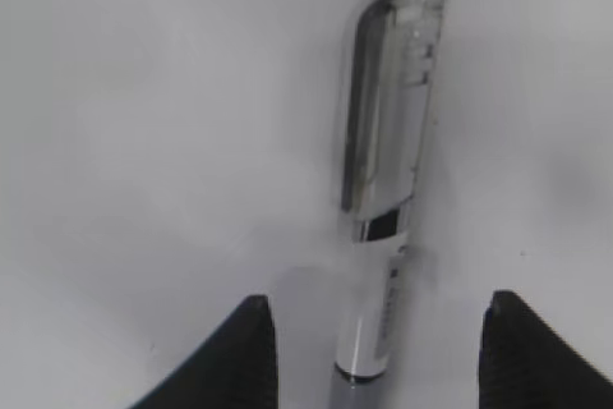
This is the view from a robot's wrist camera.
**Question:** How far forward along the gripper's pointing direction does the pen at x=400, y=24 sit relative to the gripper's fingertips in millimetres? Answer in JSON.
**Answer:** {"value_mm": 16}

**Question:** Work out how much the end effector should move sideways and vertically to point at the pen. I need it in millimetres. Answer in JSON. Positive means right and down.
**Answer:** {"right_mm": 5, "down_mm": -52}

